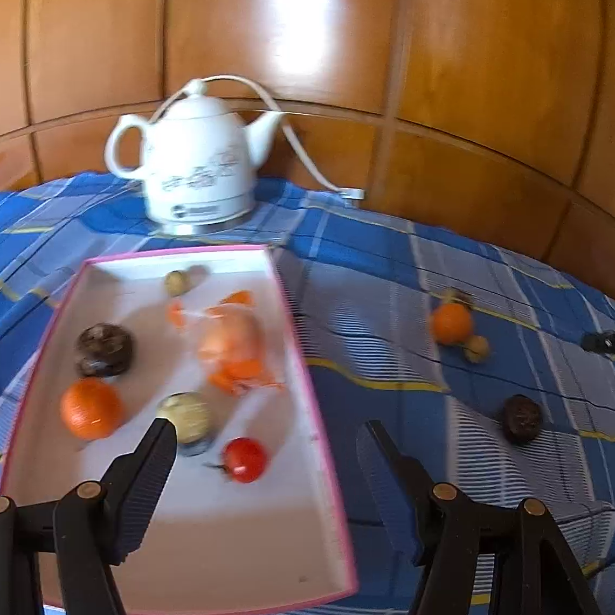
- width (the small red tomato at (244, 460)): 25 mm
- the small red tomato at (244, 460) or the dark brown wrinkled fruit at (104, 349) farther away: the dark brown wrinkled fruit
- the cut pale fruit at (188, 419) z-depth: 181 mm
